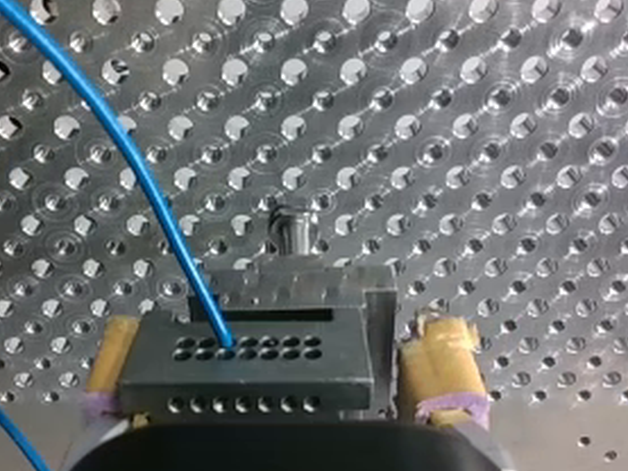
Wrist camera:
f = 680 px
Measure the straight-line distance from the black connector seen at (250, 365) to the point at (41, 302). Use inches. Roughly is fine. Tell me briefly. Roughly 8 in.
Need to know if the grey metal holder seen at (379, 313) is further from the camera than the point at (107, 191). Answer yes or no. No.
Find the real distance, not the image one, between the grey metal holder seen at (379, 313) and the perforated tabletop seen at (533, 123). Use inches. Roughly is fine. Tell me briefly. Straight line: 5 in.
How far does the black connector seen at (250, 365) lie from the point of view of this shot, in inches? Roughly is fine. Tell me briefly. 4 in or so.
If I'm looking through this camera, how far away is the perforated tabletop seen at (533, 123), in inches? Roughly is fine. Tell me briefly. Maybe 10 in.
